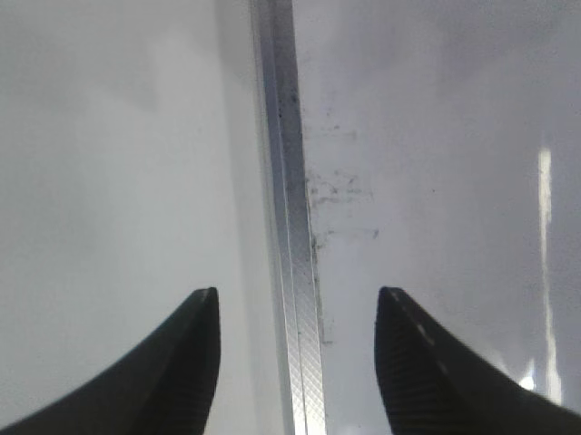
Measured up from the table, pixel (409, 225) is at 0.0 cm.
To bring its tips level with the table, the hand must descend 9.2 cm.
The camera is 20.5 cm above the table.
